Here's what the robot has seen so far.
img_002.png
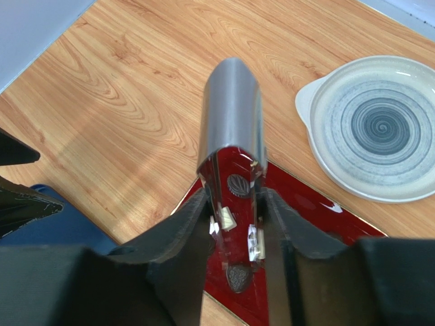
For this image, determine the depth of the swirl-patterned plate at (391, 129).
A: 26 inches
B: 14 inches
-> B
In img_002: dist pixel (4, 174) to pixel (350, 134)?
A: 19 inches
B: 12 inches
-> A
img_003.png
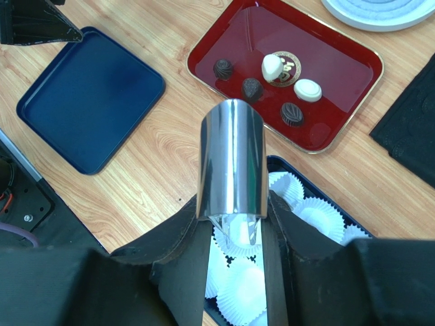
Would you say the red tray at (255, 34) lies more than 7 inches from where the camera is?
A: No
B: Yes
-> B
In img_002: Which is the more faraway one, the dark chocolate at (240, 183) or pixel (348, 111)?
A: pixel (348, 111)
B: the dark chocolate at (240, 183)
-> A
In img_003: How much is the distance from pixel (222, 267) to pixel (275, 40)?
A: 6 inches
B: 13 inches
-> B
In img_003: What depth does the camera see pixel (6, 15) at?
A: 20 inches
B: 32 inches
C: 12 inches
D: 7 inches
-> C
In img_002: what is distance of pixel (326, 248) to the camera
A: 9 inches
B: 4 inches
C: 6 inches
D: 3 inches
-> D
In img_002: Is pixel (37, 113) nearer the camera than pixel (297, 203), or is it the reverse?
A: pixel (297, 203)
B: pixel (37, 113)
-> A
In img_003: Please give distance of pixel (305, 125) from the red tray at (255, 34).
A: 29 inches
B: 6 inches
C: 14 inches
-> B
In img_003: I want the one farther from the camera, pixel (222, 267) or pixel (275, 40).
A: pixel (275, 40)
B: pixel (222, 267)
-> A
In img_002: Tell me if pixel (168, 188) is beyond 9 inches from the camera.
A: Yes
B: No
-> A
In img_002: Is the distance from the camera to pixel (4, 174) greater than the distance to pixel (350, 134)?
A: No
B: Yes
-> B
